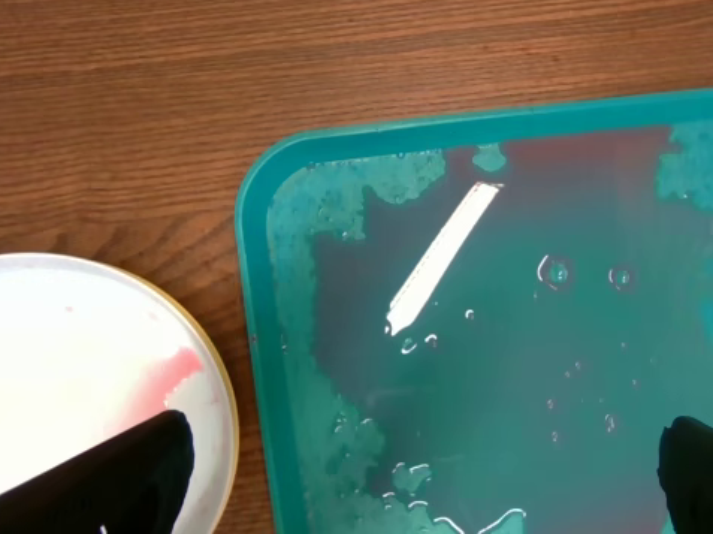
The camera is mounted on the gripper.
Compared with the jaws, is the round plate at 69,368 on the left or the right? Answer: Left
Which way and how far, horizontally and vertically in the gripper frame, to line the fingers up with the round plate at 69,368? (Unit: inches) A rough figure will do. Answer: Left by 7 inches / down by 3 inches
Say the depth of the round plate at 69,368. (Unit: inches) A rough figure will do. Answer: 10 inches
